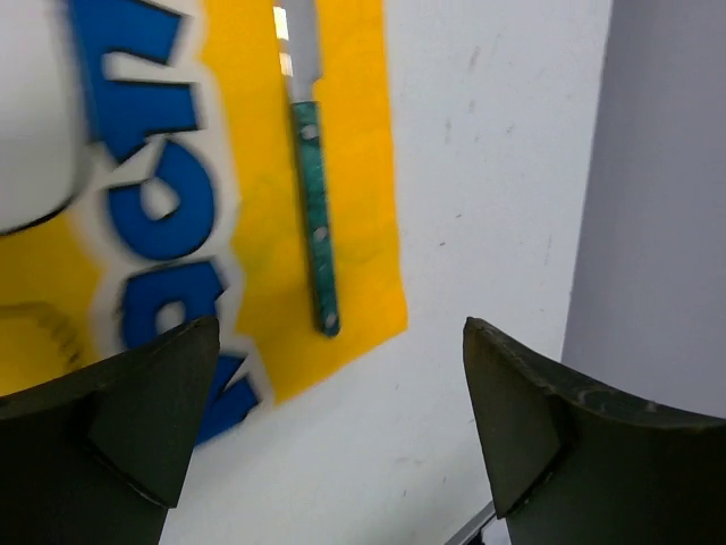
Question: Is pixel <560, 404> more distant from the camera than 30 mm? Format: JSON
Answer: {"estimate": true}

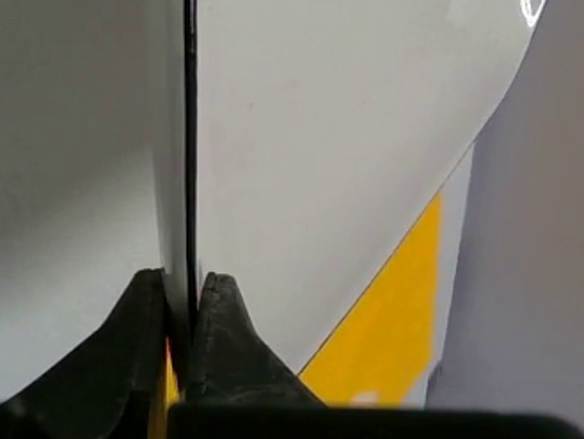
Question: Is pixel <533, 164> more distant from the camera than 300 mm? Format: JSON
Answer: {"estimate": true}

